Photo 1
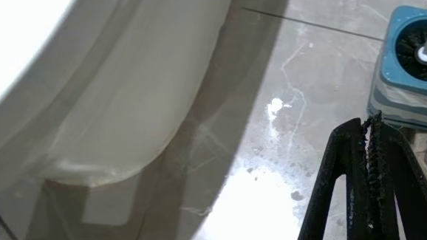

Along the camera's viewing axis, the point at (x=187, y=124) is 0.68 m out.
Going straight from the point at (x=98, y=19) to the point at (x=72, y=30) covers 0.03 m.
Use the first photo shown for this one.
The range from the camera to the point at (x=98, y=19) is 0.35 m.
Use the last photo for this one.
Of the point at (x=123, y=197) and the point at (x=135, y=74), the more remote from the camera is the point at (x=123, y=197).
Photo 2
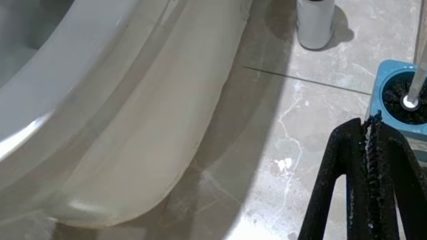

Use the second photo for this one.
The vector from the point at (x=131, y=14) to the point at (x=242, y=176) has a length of 0.37 m.
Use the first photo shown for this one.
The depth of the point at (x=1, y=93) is 0.30 m.
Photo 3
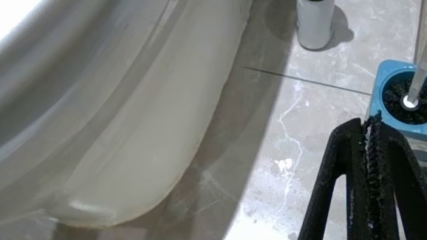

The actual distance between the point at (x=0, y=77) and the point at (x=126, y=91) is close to 0.13 m.
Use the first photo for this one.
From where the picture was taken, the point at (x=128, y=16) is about 0.40 m away.
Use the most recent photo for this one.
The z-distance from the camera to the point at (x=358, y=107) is 0.73 m.
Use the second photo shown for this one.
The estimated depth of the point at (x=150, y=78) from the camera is 0.54 m.
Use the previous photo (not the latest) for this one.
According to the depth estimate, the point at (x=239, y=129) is 0.74 m from the camera.
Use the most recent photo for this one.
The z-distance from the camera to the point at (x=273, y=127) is 0.73 m.
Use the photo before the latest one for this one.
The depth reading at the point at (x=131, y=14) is 0.39 m.
